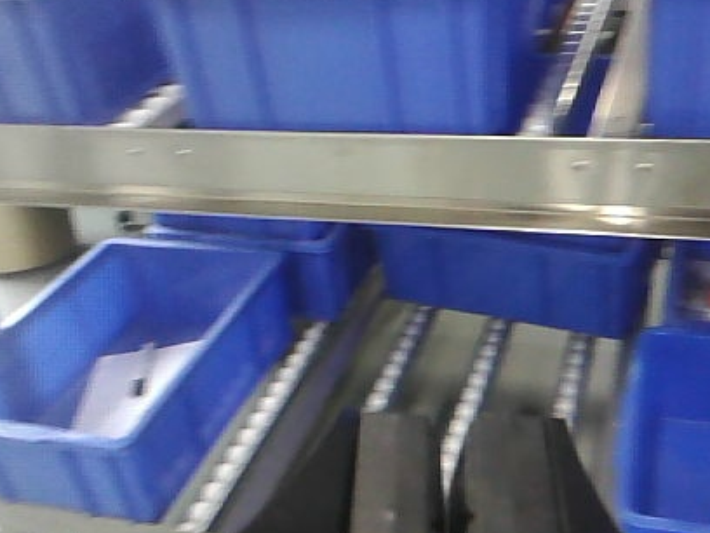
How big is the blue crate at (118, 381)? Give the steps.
Actual span ~ 46.6 cm
Edge pixels: (1, 499), (247, 253)
Span in pixels = sqrt((247 - 1)**2 + (499 - 253)**2) = 348 px
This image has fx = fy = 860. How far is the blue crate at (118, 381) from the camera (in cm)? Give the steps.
Distance = focal length * actual span / span in pixels = 860 * 46.6 / 348 = 115.2 cm
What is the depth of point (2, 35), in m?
0.918
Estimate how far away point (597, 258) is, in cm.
129.5
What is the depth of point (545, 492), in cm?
10.0
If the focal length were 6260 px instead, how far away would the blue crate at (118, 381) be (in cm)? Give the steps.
Distance = focal length * actual span / span in pixels = 6260 * 46.6 / 348 = 838.3 cm
